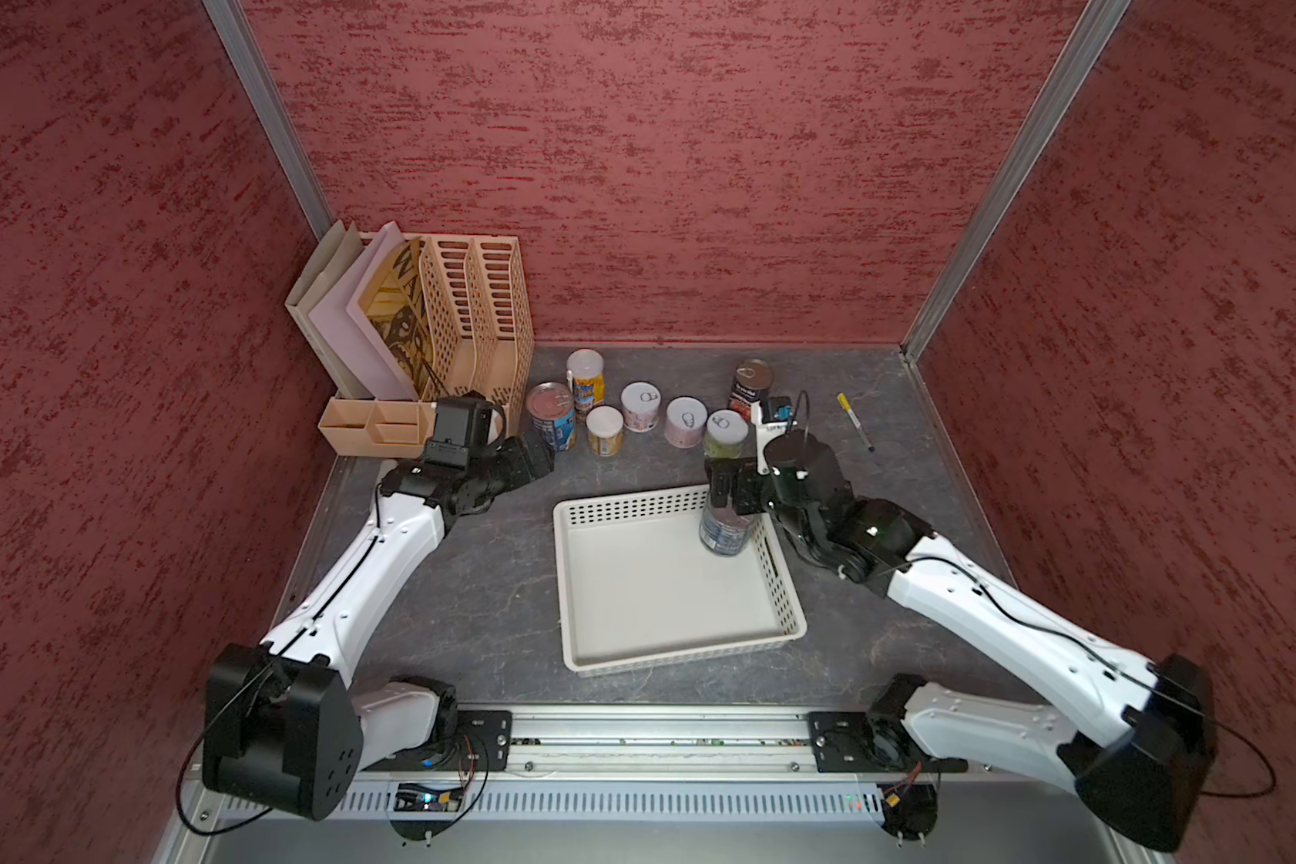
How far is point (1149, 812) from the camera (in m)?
0.407
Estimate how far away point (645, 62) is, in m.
0.815
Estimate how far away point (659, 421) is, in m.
1.074
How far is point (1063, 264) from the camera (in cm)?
85.2
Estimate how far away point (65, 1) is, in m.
0.557
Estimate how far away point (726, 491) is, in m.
0.700
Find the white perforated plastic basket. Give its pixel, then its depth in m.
(640, 585), 0.901 m
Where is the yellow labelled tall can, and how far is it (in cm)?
(585, 367), 101.3 cm
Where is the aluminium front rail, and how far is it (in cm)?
(541, 742), 76.8 cm
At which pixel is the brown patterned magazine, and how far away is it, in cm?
(394, 302), 98.4 cm
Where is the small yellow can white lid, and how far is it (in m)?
(605, 424), 1.013 m
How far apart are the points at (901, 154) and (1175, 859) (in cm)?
102.6
